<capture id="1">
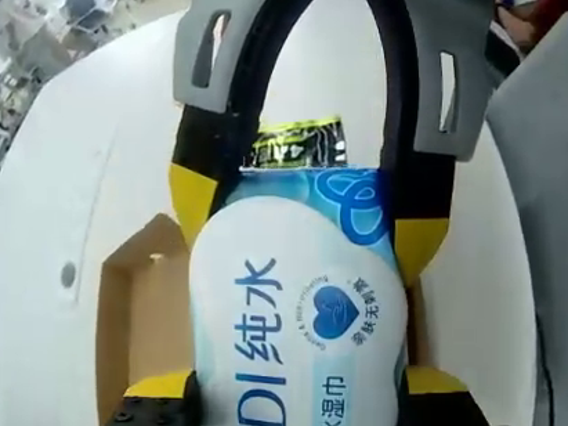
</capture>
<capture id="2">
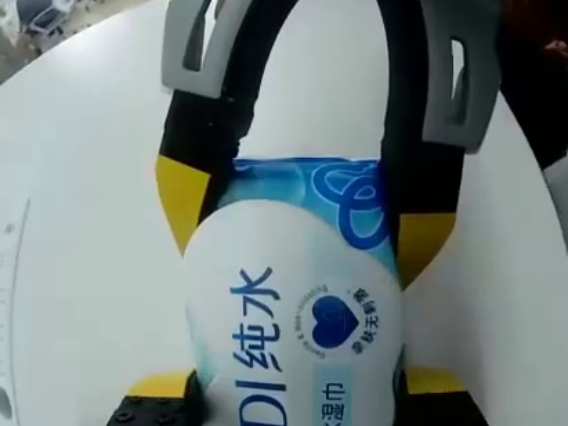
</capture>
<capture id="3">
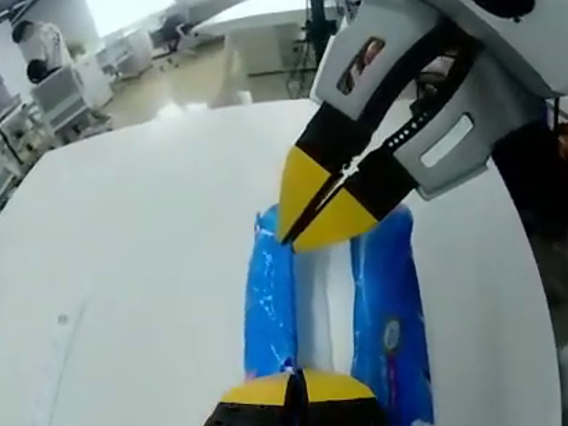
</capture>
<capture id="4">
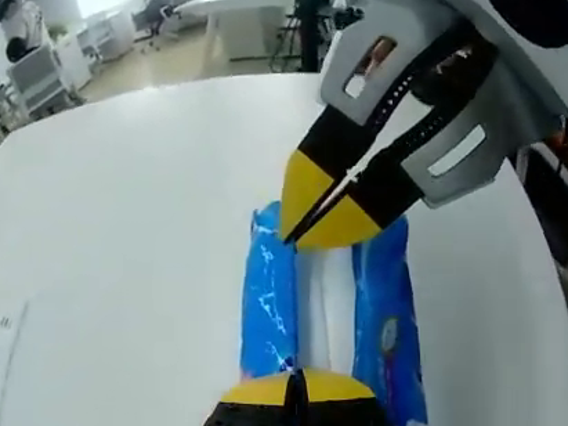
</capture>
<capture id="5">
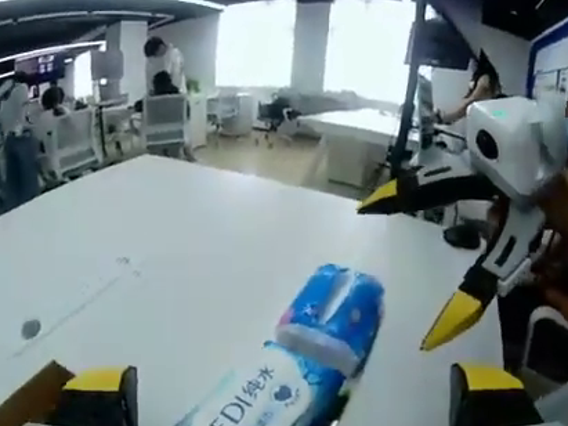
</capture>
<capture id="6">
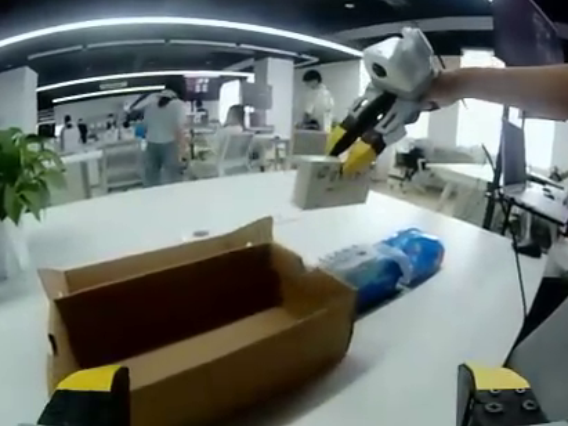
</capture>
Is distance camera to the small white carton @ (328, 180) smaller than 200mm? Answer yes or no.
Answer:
no
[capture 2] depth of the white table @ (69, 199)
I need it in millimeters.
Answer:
Somewhere near 243mm.
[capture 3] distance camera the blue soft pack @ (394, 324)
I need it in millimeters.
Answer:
That's 120mm.
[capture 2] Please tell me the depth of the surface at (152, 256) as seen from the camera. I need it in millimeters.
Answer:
Roughly 209mm from the viewpoint.
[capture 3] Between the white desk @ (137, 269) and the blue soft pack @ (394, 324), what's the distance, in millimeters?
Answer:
About 321mm apart.
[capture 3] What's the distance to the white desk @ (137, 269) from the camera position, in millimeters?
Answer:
335mm, roughly.
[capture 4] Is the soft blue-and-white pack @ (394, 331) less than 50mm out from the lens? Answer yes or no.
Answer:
no
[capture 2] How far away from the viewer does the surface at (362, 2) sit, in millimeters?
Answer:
Roughly 343mm.
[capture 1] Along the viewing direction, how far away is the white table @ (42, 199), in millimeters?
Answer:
Maybe 436mm.
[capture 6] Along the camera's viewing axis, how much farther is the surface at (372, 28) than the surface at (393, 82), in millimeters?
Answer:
Approximately 3862mm.
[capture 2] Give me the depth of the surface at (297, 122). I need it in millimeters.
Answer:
It's about 247mm away.
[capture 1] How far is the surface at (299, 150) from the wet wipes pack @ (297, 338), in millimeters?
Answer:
Around 272mm.
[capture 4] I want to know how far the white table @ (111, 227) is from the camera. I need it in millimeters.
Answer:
Somewhere near 275mm.
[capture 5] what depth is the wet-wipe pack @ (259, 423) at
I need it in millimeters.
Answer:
The camera is 176mm from the wet-wipe pack @ (259, 423).
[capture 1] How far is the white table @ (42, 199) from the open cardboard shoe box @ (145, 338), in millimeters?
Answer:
409mm
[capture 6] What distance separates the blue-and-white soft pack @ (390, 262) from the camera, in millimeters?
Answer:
The camera is 419mm from the blue-and-white soft pack @ (390, 262).
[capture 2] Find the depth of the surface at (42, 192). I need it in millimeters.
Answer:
254mm.
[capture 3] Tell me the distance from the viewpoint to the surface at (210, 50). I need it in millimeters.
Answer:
The camera is 3569mm from the surface at (210, 50).
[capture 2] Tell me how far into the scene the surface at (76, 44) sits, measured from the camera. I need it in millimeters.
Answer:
Its depth is about 410mm.
